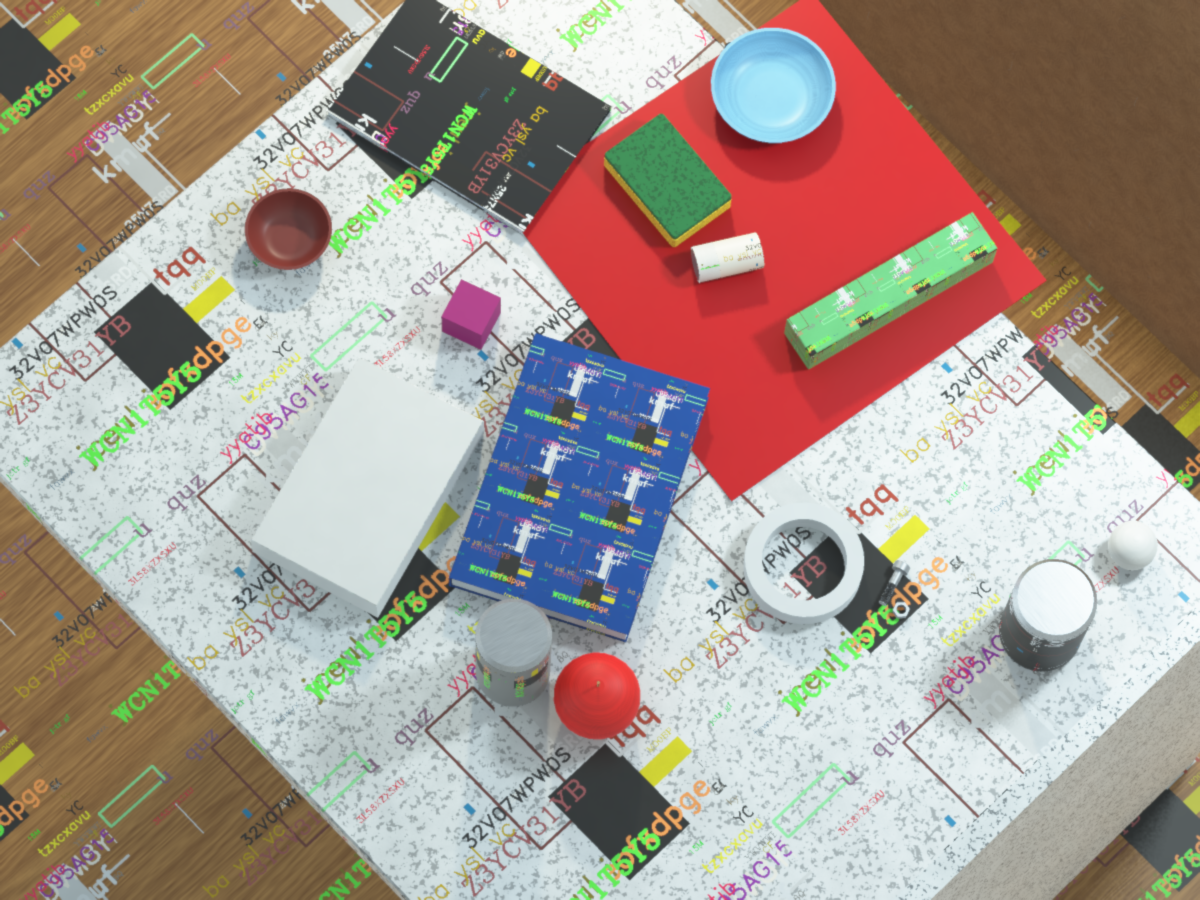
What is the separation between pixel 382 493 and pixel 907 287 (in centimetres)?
51.2

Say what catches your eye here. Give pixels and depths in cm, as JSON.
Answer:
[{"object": "block", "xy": [471, 314], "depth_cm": 380.6}, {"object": "sponge", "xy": [667, 180], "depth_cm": 386.5}]

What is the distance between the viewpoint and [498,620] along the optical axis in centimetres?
363.1

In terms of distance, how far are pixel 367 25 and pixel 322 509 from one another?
1020 mm

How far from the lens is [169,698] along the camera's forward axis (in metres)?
4.381

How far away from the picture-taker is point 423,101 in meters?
3.902

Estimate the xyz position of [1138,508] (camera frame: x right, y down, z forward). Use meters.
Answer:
(0.485, 0.053, 3.807)

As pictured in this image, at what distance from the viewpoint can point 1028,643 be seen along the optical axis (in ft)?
12.093

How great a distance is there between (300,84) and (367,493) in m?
0.962

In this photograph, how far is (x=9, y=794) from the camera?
434.5 cm

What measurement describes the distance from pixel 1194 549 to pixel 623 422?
1.725 ft

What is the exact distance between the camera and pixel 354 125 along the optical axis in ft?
12.772

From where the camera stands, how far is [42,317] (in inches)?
151.07

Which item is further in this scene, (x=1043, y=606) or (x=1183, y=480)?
(x=1183, y=480)

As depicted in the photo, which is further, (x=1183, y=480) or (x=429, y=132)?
(x=1183, y=480)

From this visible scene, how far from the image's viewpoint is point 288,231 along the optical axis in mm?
3865

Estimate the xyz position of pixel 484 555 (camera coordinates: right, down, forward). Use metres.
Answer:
(-0.102, 0.094, 3.747)
